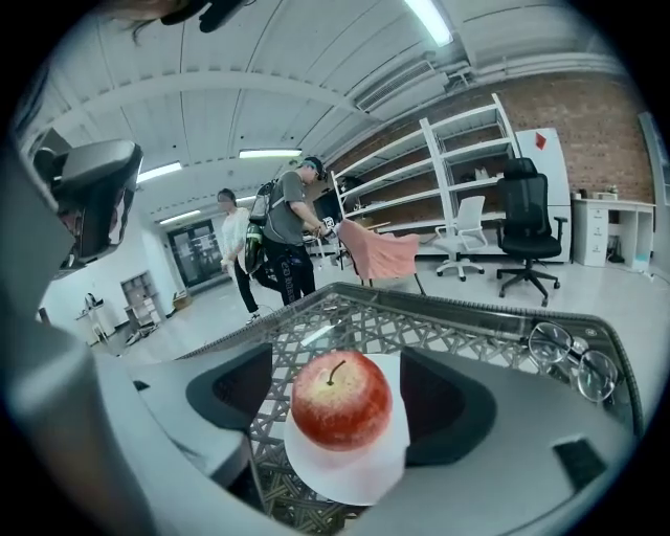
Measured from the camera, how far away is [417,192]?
89.84 inches

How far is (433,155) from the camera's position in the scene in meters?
1.486

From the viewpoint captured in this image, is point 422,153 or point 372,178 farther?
point 372,178

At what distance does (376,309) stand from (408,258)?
1138 mm

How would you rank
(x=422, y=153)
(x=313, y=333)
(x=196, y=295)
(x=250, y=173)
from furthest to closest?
(x=196, y=295) → (x=250, y=173) → (x=422, y=153) → (x=313, y=333)

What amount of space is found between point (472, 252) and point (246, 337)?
2.314m

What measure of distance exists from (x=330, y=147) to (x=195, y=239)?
17.443 ft

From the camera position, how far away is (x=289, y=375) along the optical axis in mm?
197

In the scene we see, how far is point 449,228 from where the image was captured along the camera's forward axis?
1.650 meters

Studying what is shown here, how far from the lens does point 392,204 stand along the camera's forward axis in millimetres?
2411

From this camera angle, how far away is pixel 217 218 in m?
4.857

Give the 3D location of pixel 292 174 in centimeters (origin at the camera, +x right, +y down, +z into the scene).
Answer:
(-32.3, -71.8, 109.8)

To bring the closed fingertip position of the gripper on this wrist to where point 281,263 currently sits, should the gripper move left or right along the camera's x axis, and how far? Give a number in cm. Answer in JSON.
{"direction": "left", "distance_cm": 38.8}

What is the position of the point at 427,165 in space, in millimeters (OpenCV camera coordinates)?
(1255, -1364, 1733)

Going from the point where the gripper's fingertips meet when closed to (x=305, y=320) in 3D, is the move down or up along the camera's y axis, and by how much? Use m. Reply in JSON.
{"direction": "down", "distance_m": 0.064}

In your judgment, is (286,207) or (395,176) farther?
(395,176)

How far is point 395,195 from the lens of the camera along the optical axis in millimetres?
2590

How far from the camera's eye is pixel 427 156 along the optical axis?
6.366 ft

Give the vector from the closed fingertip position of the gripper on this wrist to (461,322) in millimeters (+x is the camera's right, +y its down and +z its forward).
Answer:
(197, 31, 85)

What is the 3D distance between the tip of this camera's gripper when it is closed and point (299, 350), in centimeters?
16.9

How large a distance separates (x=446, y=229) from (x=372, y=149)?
7.032ft

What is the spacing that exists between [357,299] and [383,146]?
10.483ft

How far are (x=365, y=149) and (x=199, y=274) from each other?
6.384 metres

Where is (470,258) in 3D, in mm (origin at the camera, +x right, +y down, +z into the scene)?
(1686, -112, 1601)

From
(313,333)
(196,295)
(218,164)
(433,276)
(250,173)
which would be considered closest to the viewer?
(313,333)

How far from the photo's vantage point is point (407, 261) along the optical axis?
4.194 ft

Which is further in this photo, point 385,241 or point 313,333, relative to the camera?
point 385,241
